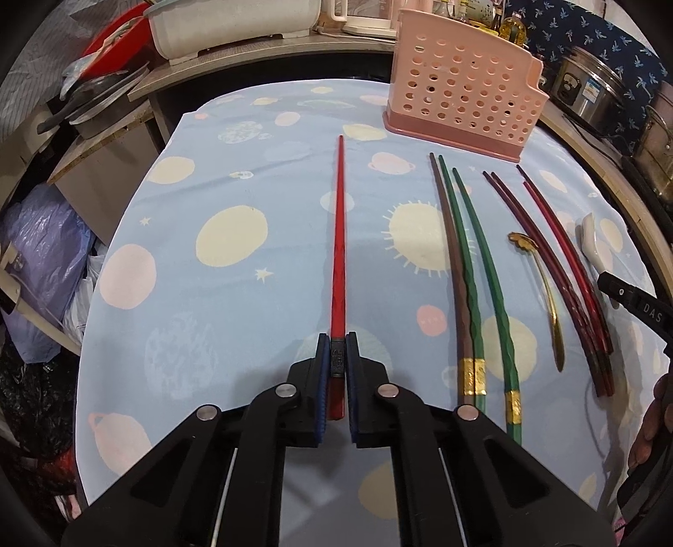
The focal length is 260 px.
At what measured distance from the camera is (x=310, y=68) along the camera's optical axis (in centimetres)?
43.5

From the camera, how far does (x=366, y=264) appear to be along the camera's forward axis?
0.156 m

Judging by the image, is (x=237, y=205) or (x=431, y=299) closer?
(x=431, y=299)

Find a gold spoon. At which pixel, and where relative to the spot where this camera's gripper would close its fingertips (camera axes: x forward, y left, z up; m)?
(547, 290), offset (0.019, -0.161, 0.021)

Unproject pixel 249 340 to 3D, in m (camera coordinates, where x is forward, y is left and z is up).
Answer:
(0.128, 0.046, -0.035)

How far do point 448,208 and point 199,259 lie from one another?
0.606 feet

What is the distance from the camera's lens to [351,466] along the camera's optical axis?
97mm

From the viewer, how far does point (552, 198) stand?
0.712 ft

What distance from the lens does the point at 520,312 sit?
14.1 centimetres

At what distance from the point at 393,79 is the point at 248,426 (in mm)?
310

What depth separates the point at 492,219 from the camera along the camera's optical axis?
0.186m

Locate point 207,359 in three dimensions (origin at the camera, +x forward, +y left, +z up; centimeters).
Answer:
(12.0, 6.9, -4.6)

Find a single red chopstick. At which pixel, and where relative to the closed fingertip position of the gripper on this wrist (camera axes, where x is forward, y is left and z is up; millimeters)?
(339, 236), offset (33, -2, 58)

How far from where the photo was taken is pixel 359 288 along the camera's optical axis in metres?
0.147

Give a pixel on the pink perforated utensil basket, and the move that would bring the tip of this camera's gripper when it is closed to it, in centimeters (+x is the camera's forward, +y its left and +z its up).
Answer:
(459, 97), offset (6.9, -12.6, 21.6)

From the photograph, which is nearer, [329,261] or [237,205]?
[329,261]

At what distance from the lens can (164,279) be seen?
0.143m

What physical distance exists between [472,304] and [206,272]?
6.48 inches

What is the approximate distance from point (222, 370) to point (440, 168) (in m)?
0.240

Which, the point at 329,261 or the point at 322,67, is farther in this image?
the point at 322,67
